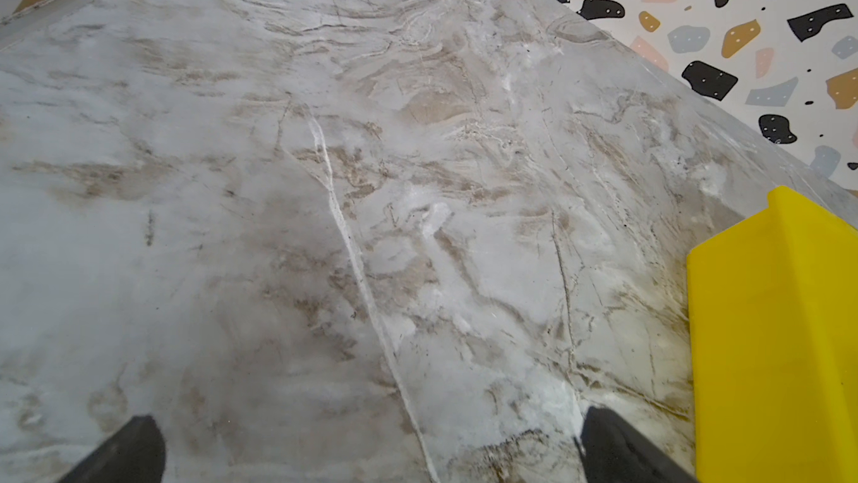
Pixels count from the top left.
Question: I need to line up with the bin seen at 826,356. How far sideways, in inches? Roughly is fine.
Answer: 8 inches to the right

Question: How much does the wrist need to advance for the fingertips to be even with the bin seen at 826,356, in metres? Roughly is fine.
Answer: 0.08 metres

